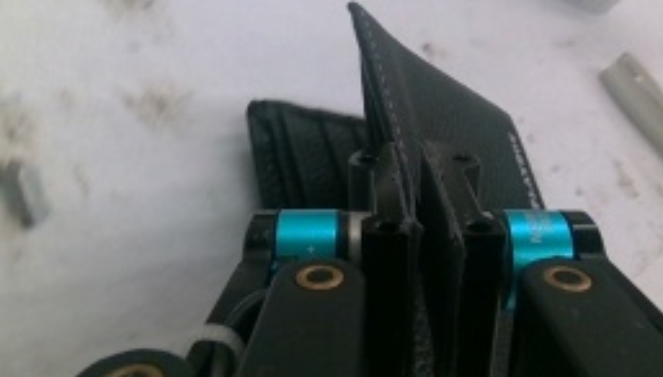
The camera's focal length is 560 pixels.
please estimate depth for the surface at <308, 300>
7.0 cm or so.
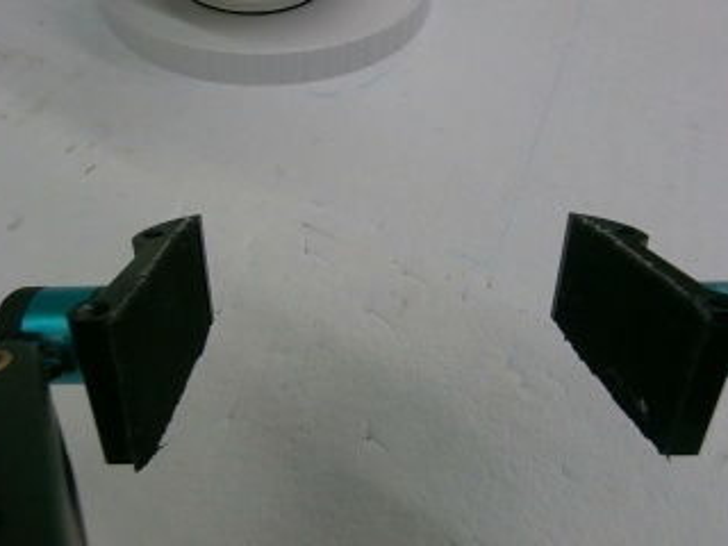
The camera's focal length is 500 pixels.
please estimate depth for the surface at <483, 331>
15.3 cm or so.
